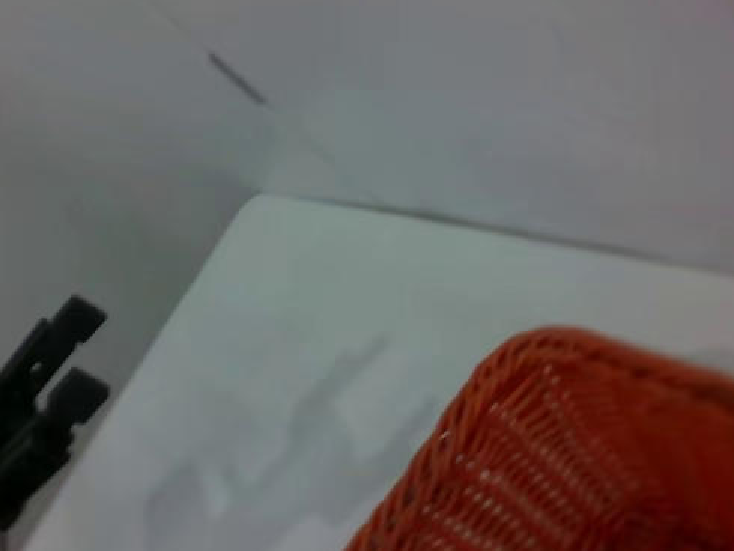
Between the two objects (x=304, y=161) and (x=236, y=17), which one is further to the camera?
(x=304, y=161)

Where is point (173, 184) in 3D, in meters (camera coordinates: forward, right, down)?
(0.827, -0.177, -0.083)

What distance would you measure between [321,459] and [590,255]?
8.65 inches

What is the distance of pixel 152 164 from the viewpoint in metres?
0.807

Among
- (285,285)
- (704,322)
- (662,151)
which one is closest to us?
(662,151)

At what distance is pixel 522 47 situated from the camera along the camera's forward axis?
34.5cm

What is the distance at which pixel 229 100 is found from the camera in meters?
0.568

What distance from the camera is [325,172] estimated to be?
0.597m

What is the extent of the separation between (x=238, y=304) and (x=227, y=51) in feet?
0.958

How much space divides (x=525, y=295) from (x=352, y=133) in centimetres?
13.6

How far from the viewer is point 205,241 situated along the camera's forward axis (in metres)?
0.940

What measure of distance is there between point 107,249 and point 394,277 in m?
0.449

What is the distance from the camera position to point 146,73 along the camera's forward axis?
600mm

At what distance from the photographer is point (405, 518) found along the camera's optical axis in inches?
15.23

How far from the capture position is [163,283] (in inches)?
40.17

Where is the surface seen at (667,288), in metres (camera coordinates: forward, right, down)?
(0.459, 0.149, 0.006)

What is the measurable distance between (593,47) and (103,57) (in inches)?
15.62

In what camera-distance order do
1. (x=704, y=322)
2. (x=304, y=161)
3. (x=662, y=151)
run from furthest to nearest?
(x=304, y=161), (x=704, y=322), (x=662, y=151)

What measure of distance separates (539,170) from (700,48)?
147 millimetres

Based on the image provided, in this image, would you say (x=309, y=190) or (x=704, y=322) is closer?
(x=704, y=322)

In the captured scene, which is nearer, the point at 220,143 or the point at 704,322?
the point at 704,322

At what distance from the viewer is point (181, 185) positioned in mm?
830

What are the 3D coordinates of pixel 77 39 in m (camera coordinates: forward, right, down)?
(0.609, -0.195, -0.158)
